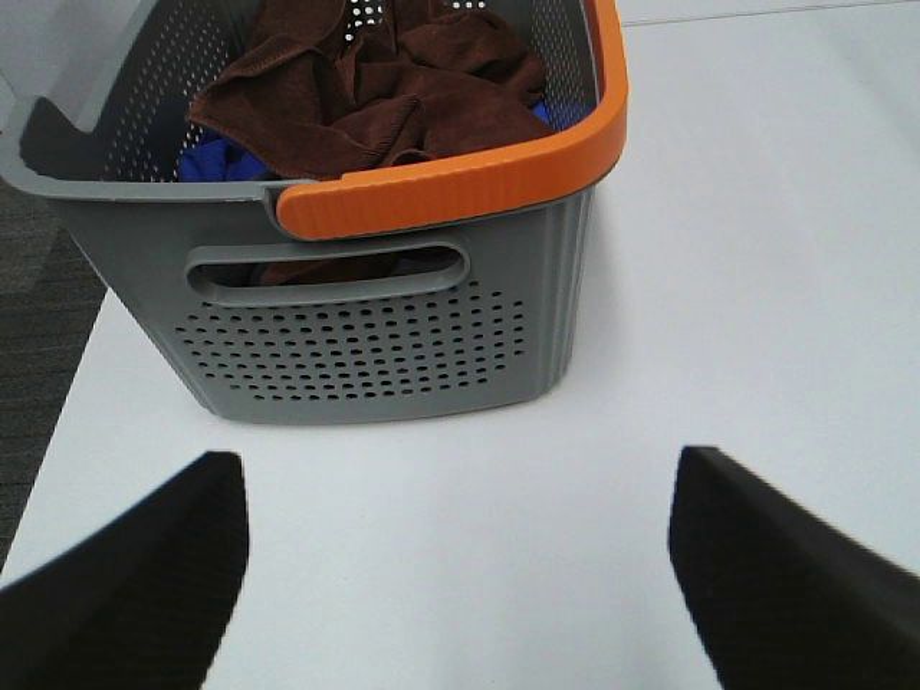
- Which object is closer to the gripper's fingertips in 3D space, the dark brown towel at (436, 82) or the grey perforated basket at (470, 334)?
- The grey perforated basket
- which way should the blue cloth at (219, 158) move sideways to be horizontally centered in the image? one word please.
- Right
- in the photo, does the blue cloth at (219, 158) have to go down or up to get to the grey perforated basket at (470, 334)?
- Down
